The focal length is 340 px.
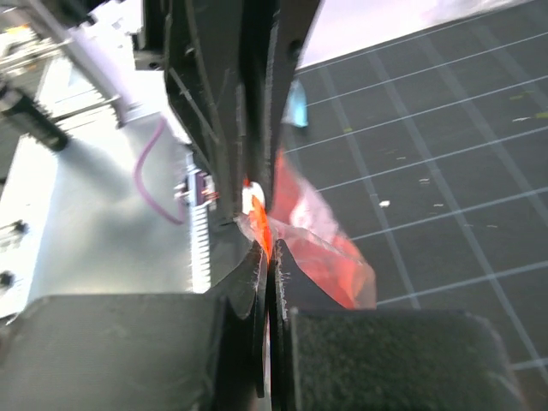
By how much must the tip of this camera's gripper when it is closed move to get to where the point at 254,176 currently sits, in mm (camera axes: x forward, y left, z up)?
(18, 7, 32)

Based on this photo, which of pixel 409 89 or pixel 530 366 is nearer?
pixel 530 366

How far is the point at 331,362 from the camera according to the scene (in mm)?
30

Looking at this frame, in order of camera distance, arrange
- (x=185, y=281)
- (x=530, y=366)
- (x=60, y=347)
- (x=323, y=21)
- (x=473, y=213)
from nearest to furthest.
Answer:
1. (x=60, y=347)
2. (x=530, y=366)
3. (x=473, y=213)
4. (x=185, y=281)
5. (x=323, y=21)

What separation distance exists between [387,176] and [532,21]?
455mm

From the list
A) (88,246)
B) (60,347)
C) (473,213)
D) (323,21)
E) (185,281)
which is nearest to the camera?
(60,347)

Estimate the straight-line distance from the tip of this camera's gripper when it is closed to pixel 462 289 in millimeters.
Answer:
411

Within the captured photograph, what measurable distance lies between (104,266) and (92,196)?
0.178 meters

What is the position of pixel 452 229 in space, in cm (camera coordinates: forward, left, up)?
(49.6, -26.4, -3.7)

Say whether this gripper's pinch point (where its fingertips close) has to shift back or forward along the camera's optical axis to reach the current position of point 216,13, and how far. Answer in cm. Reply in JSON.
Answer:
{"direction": "back", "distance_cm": 2.7}

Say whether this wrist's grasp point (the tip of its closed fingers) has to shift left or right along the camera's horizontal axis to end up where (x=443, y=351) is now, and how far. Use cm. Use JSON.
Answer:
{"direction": "right", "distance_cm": 1.8}

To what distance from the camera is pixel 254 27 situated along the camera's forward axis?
5.62 inches

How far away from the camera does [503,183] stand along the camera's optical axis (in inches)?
20.12

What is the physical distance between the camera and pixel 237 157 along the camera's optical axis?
0.156 m

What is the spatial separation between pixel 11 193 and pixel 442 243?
35.80 inches

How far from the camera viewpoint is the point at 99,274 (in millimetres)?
607

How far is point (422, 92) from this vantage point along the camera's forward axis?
24.98 inches

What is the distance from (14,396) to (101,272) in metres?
0.659

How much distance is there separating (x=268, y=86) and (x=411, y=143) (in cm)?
50.5

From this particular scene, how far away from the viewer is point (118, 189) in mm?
700

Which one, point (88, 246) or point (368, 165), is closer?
point (368, 165)

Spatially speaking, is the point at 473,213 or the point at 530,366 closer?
the point at 530,366

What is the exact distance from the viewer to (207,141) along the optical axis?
0.170 meters

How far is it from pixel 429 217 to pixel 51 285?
67.6 cm

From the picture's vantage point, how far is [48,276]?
63.1 cm

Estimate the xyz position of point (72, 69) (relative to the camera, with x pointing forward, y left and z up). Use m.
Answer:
(0.993, 0.607, 0.405)

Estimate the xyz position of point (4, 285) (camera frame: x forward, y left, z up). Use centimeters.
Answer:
(62.6, 51.0, -15.2)
